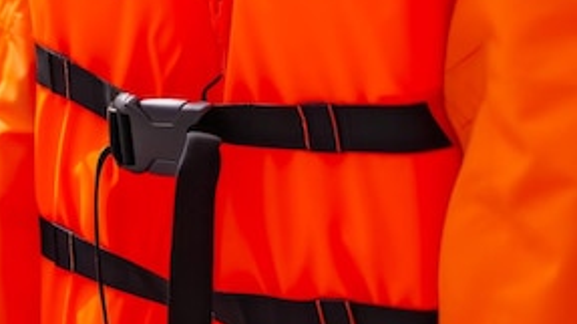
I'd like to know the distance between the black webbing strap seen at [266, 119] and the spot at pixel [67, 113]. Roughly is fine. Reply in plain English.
Straight-line distance, the black webbing strap seen at [266, 119] to the spot at pixel [67, 113]: 21 centimeters.
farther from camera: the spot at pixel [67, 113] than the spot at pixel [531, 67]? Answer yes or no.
Yes
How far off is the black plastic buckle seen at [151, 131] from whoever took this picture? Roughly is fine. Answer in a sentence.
The depth of the black plastic buckle seen at [151, 131] is 146 centimeters.
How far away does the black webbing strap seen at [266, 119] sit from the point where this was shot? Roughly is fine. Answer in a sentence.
From the look of it, the black webbing strap seen at [266, 119] is 142 centimeters from the camera.
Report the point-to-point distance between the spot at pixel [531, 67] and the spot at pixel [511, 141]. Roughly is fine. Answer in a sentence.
A string stretched from the spot at pixel [531, 67] to the spot at pixel [511, 141] would measure 5 centimeters.
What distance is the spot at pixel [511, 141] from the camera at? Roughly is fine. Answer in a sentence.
In camera coordinates, the spot at pixel [511, 141] has a depth of 128 centimeters.
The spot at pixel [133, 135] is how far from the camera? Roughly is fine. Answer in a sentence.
From the viewpoint of this photo, the spot at pixel [133, 135] is 147 centimeters away.
